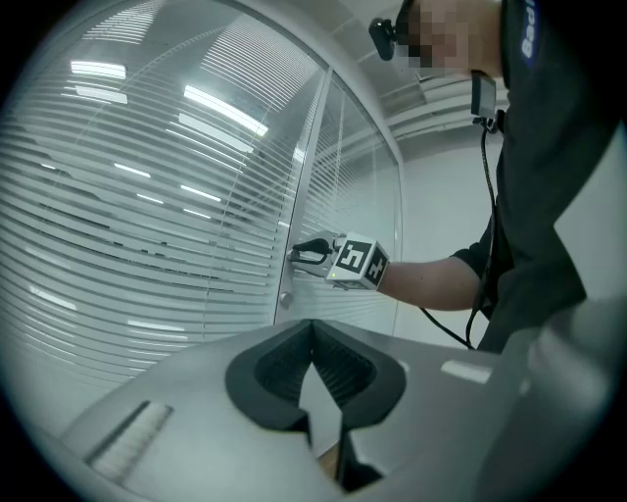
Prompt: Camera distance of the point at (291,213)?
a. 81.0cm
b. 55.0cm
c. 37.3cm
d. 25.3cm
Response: c

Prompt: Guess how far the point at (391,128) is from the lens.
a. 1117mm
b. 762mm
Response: a

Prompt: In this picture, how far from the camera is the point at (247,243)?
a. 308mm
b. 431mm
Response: a

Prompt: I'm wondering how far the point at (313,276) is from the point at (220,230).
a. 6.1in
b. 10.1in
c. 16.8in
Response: b

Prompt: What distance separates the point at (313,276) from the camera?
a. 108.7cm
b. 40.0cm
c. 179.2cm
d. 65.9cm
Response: b

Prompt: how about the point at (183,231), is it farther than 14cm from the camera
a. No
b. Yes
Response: b

